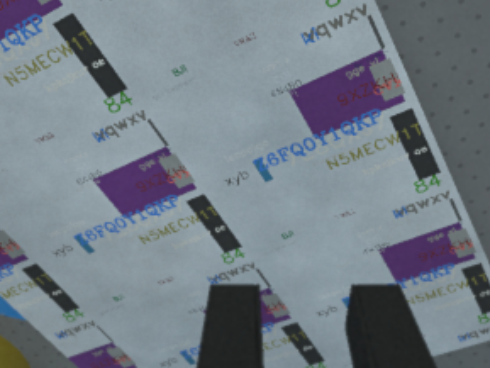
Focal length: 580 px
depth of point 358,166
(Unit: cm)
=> 22.9
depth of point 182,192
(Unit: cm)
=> 23.9
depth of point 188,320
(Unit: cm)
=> 28.7
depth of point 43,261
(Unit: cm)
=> 26.5
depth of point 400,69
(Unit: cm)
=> 20.2
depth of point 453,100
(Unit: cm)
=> 21.3
